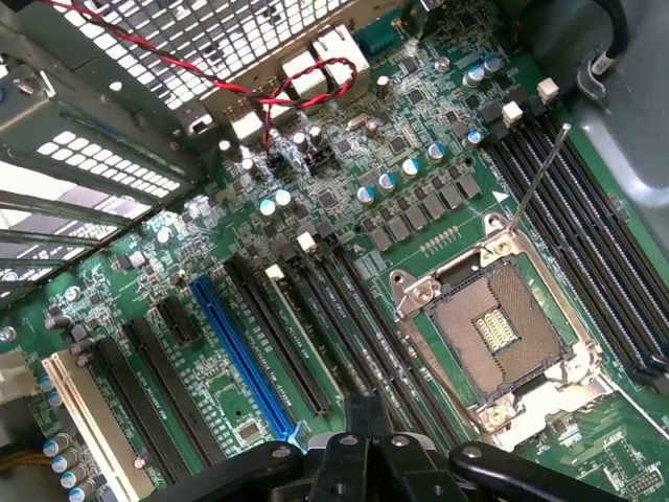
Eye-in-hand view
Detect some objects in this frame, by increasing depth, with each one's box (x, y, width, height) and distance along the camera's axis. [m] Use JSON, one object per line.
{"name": "black cable", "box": [593, 0, 36, 60], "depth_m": 0.162}
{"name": "green motherboard", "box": [0, 0, 669, 501], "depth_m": 0.211}

